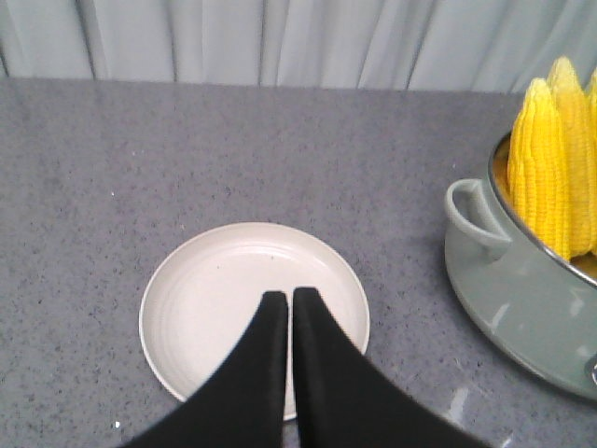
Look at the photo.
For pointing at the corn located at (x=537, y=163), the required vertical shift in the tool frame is down.
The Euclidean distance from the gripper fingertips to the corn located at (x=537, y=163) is 0.336 meters.
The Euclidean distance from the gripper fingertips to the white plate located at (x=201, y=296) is 0.315 meters.
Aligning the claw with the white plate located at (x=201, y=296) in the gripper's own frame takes 0.074 meters left and 0.160 meters down.
